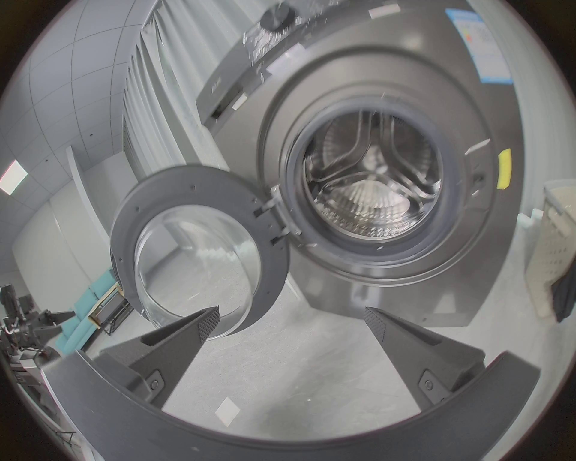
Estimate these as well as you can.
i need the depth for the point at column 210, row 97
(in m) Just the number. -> 0.264
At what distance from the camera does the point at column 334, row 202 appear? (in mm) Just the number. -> 601
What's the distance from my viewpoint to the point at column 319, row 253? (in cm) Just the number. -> 39.5
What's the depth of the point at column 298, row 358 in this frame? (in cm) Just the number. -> 47.2
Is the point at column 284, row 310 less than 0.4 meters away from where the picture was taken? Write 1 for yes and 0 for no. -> 0
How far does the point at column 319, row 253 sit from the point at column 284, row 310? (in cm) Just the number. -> 46.4
